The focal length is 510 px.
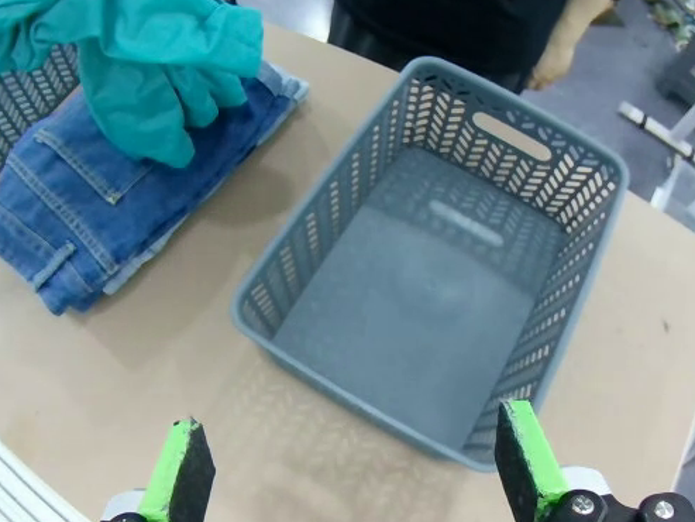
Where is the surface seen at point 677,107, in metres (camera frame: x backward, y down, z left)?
(-1.808, -0.680, -1.391)

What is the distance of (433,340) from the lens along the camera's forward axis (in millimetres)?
468

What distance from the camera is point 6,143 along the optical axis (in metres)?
0.527

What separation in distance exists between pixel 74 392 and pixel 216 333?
15.7cm

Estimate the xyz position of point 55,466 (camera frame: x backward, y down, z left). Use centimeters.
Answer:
(-40.8, 19.0, 28.3)

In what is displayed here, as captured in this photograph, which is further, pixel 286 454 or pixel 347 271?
pixel 347 271

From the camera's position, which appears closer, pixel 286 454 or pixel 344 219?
pixel 286 454

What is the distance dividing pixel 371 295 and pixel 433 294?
6.0 cm

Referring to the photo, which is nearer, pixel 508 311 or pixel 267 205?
pixel 508 311

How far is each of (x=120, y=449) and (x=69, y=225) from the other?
8.32 inches

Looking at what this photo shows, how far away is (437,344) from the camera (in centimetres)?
46.6

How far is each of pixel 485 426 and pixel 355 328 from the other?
148 millimetres

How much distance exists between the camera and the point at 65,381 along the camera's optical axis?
442 mm

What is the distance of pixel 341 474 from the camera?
1.379ft

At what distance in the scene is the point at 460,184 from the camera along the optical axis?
0.538m

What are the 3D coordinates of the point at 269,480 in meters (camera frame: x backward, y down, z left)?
(-0.416, 0.189, 0.069)

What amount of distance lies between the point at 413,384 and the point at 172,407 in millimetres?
222

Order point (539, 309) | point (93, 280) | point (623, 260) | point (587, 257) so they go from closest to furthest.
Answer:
point (587, 257) → point (93, 280) → point (539, 309) → point (623, 260)

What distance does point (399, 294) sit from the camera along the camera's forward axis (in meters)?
0.485

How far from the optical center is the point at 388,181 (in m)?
0.536

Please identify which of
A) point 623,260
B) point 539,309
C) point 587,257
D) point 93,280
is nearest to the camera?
point 587,257

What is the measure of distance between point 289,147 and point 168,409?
302 millimetres

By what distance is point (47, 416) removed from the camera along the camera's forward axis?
42.7cm
